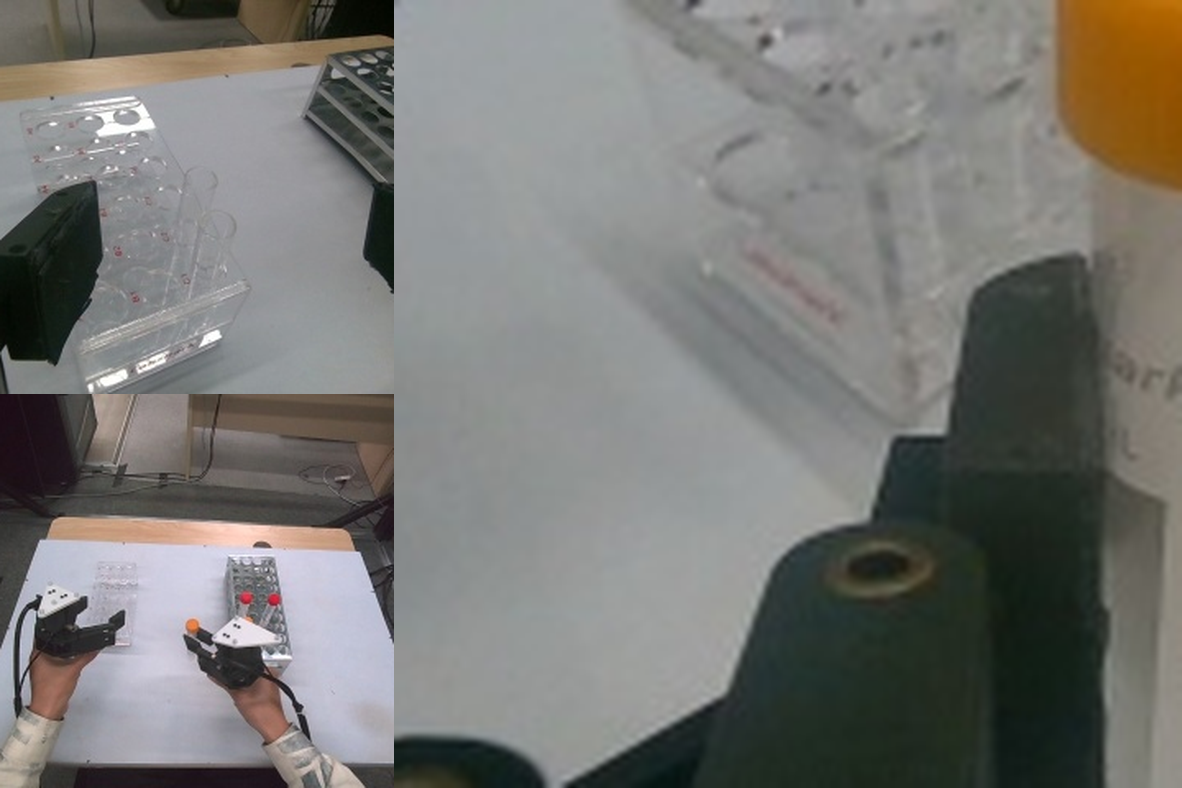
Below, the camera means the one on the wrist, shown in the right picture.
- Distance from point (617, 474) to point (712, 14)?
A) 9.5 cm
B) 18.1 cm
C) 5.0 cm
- A)
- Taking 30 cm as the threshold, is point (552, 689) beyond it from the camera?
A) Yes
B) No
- B)
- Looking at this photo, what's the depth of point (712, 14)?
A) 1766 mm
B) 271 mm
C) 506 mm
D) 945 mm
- B)
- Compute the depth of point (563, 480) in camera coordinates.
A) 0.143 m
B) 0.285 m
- B)
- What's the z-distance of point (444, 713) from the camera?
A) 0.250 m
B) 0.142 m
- A)
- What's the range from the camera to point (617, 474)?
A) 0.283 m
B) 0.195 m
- A)
